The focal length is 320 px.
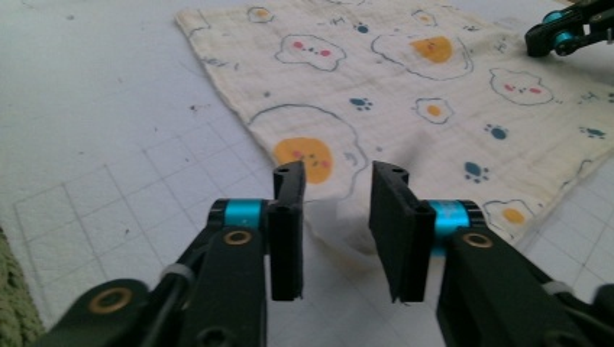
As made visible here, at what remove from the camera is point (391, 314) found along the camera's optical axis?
132 mm

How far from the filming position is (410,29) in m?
0.310

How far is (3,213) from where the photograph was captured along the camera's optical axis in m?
0.140

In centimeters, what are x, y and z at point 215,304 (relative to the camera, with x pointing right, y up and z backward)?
(-1.5, -2.1, -5.0)

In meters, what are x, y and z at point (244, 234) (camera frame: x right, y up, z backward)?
(-0.014, -0.014, -0.070)

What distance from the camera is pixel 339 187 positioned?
6.79 inches

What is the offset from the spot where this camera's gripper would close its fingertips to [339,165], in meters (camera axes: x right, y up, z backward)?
(0.009, 0.012, -0.069)

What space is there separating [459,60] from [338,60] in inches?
4.53

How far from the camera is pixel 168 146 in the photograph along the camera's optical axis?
0.177 meters

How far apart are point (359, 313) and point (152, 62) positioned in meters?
0.215

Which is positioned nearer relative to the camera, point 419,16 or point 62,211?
point 62,211

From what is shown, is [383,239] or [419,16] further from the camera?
[419,16]

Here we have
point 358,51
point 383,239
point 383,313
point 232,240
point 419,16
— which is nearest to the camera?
point 232,240

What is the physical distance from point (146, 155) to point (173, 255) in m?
0.064

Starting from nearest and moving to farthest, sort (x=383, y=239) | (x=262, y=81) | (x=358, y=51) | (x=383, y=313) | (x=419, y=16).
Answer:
(x=383, y=239)
(x=383, y=313)
(x=262, y=81)
(x=358, y=51)
(x=419, y=16)

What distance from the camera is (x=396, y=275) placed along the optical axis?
0.267ft

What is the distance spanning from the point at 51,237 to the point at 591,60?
457mm

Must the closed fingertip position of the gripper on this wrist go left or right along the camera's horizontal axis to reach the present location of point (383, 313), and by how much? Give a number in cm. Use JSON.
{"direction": "right", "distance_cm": 2.2}

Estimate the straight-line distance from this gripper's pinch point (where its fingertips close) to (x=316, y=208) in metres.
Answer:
0.049

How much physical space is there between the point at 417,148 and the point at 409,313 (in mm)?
105

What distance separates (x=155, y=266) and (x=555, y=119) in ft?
0.944

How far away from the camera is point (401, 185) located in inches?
3.55

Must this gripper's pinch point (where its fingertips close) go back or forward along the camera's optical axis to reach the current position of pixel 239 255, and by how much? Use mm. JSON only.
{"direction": "back", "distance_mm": 51}

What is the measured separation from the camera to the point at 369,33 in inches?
11.57

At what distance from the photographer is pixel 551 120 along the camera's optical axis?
237 millimetres

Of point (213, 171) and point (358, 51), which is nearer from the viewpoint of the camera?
point (213, 171)

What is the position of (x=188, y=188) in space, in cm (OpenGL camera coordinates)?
(-6.1, -0.8, -16.1)
